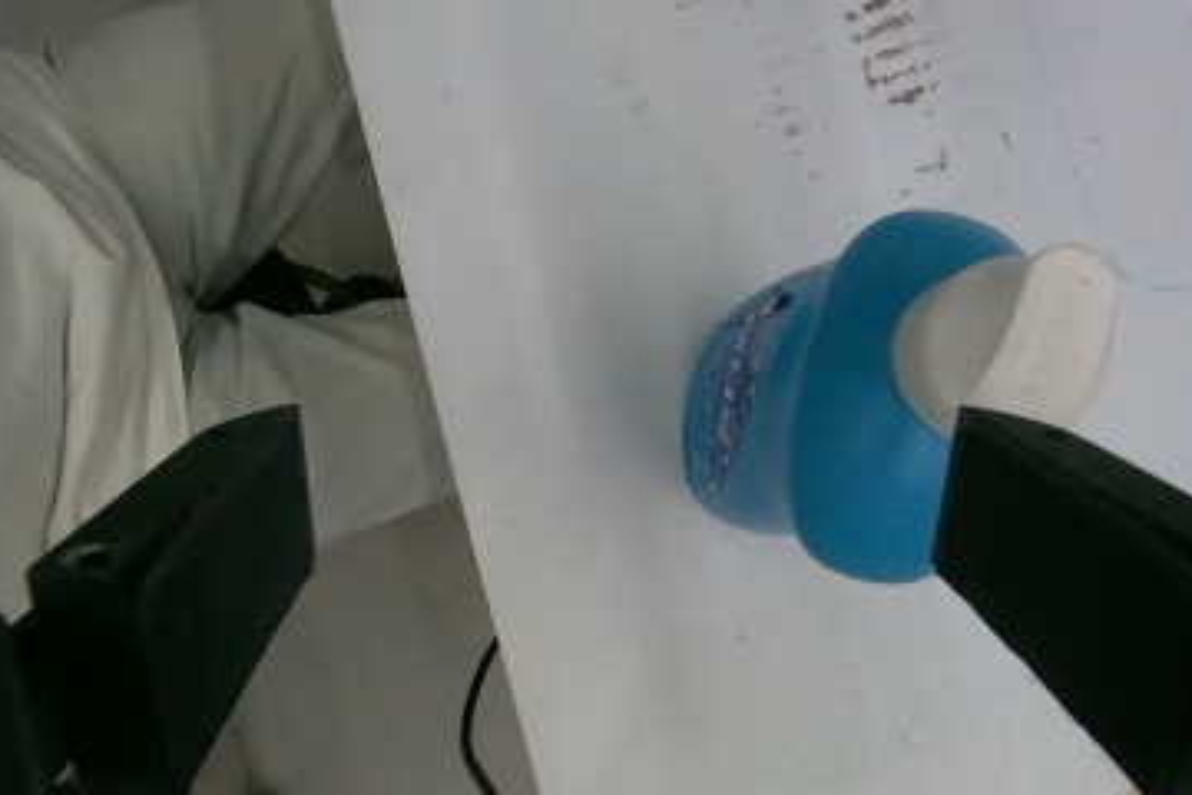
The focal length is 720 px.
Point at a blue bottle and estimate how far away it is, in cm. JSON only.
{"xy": [812, 455], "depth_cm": 15.4}
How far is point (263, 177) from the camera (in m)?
0.487
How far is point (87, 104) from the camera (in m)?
0.437
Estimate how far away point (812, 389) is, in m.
0.154
